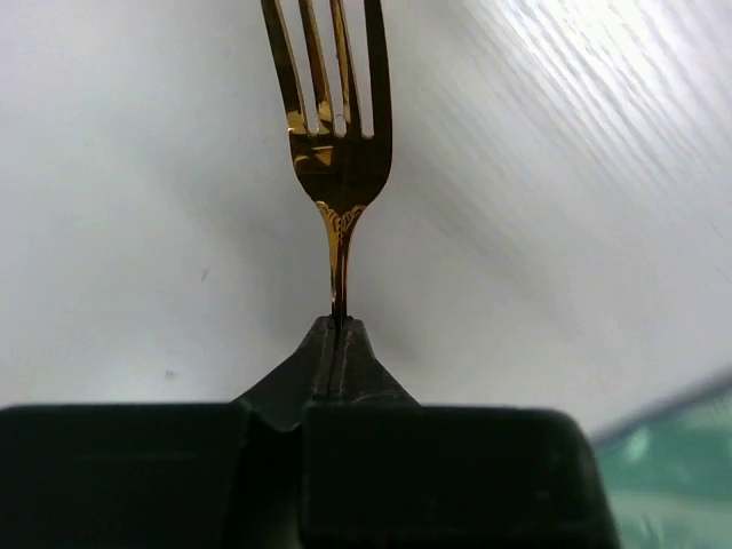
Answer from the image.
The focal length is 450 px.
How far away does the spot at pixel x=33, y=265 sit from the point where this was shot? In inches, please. 7.8
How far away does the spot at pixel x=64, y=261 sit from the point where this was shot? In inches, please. 7.6
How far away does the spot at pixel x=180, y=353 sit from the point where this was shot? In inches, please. 8.3
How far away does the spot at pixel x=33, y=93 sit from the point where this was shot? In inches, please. 6.2
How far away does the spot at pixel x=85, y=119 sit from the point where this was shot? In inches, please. 6.2
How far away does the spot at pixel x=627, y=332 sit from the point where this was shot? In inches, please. 6.6
